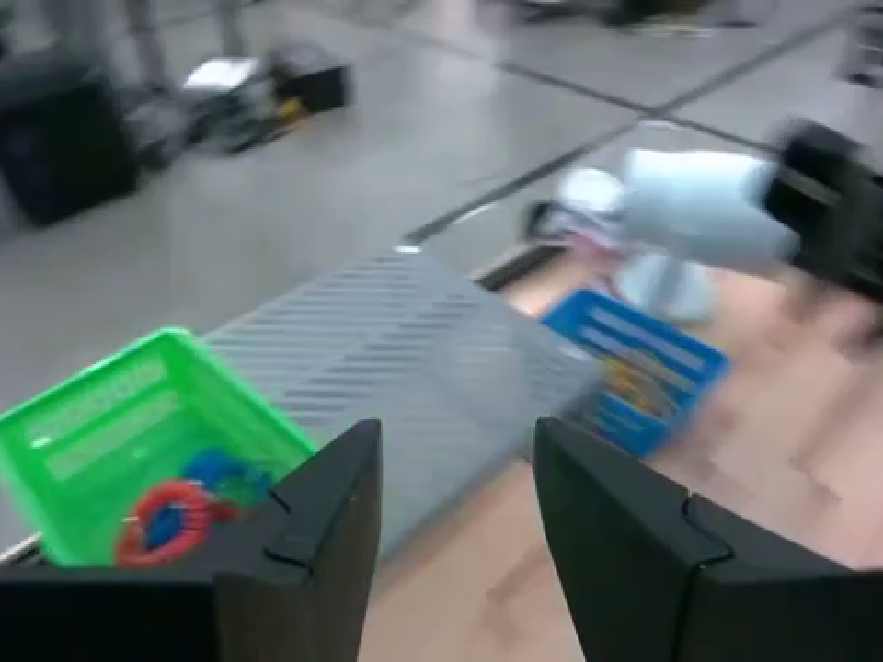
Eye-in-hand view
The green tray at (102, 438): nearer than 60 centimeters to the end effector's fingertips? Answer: yes
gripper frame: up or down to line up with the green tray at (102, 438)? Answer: down
